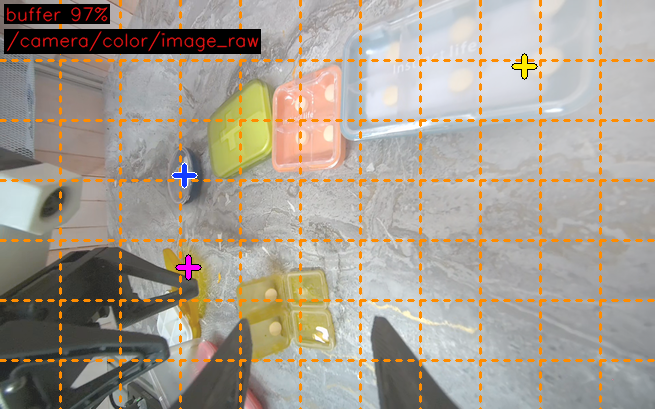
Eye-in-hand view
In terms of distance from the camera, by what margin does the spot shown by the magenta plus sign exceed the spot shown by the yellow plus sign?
23.3 cm

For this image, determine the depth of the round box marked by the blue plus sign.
30.5 cm

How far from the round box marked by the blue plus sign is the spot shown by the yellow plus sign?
33.5 cm

